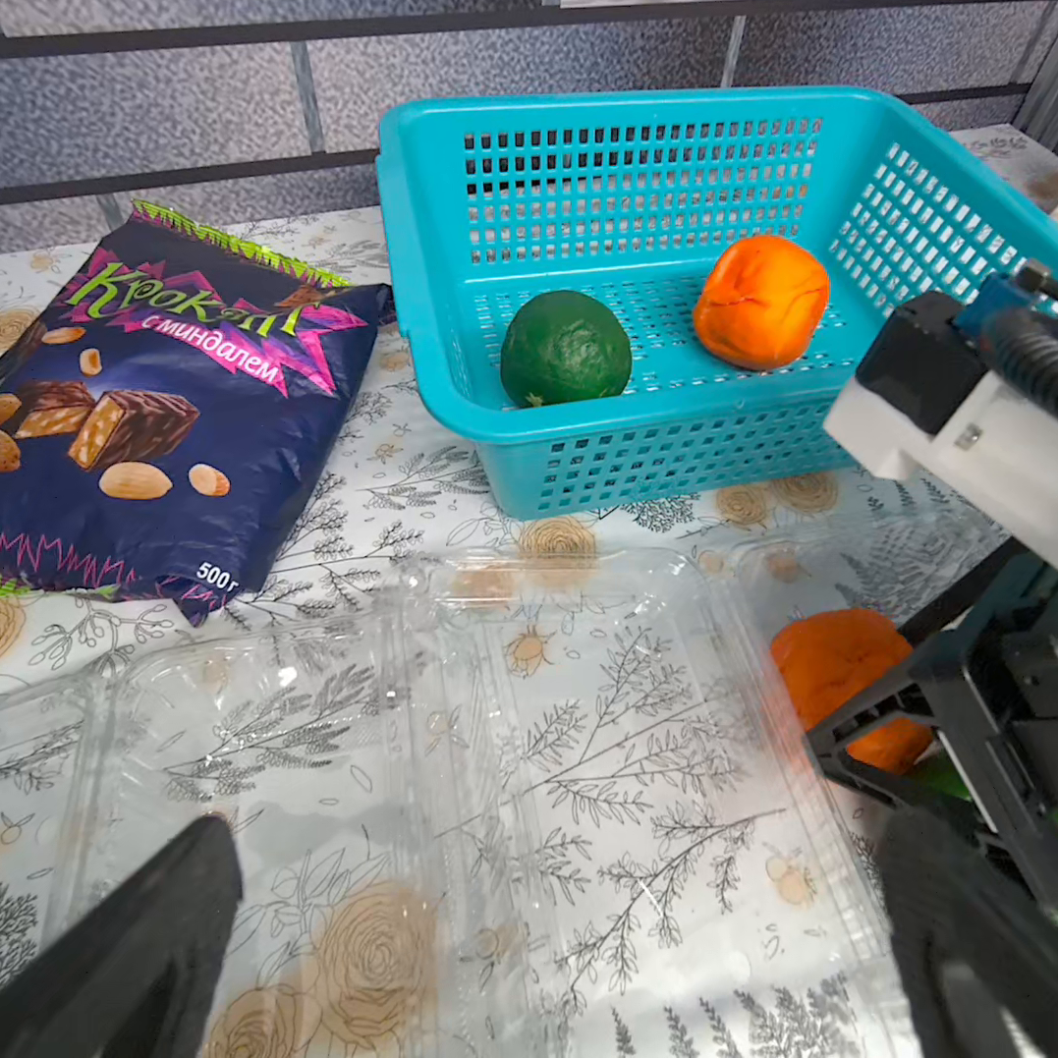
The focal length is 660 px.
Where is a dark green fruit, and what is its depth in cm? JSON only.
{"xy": [563, 348], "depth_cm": 32.5}
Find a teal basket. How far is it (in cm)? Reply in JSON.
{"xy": [602, 195], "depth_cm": 43.6}
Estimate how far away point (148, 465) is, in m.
0.283
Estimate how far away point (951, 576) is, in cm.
34.2
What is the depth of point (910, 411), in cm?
18.1
